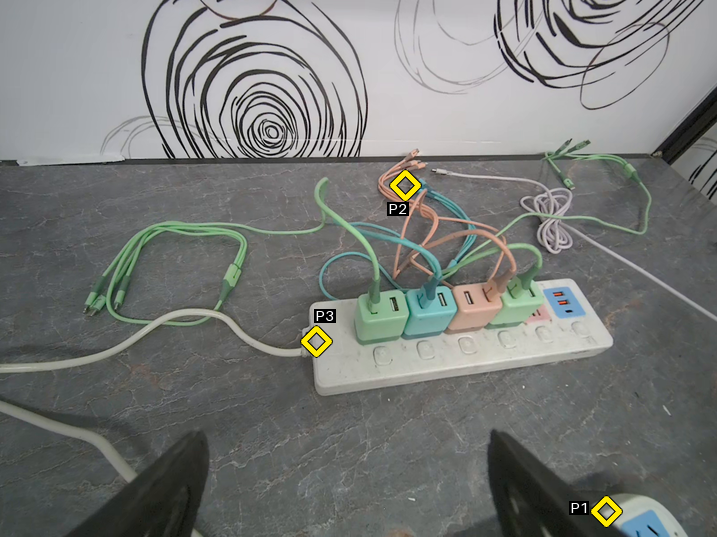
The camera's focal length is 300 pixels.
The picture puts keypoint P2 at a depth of 0.460m.
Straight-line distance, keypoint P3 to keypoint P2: 0.284m.
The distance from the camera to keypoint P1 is 0.227m.
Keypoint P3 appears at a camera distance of 0.271m.
